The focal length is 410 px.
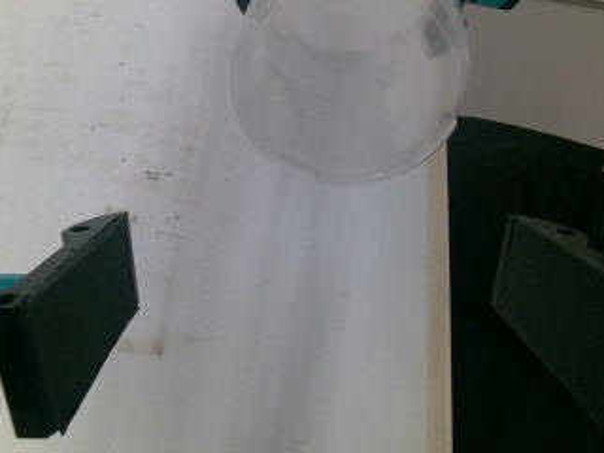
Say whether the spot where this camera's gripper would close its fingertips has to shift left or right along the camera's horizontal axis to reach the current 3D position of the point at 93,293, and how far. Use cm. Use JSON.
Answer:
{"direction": "left", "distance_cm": 4.6}

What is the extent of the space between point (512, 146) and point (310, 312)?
28.7 centimetres

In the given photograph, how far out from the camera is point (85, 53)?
0.846 feet

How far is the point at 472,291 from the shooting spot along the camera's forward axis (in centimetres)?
37.9

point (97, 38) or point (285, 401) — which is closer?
point (285, 401)

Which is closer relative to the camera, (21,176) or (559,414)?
(21,176)

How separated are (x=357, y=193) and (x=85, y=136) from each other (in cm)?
16.7

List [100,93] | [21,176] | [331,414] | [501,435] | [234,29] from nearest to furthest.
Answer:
[331,414], [21,176], [100,93], [234,29], [501,435]

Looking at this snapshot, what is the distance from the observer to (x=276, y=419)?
20.3 centimetres

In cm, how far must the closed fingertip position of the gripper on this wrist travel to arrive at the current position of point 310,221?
12.2

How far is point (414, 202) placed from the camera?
245 millimetres

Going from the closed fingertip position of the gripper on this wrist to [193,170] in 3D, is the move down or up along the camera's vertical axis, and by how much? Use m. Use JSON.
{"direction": "up", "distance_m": 0.040}

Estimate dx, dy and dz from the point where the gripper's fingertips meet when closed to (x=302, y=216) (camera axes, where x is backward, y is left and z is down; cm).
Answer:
(-12.3, 0.3, -1.3)

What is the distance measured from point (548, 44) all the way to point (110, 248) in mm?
1062

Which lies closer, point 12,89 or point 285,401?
point 285,401

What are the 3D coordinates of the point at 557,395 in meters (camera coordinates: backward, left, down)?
(-0.331, -0.200, 0.132)

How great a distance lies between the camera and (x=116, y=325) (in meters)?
0.092

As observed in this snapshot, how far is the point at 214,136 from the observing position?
24.7cm

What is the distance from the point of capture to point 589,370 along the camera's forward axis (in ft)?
0.254

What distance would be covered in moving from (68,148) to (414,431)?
24.8 cm

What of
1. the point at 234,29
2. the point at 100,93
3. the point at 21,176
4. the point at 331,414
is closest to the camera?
the point at 331,414

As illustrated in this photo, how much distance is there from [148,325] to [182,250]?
1.72 inches

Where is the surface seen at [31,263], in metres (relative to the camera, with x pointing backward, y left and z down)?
(-0.216, 0.149, 0.020)

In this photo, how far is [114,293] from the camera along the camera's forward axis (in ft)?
0.299

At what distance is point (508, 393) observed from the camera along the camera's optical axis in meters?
0.335

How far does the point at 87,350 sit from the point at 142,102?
0.677 ft

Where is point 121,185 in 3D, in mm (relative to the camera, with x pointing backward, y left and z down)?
(-233, 105, -24)
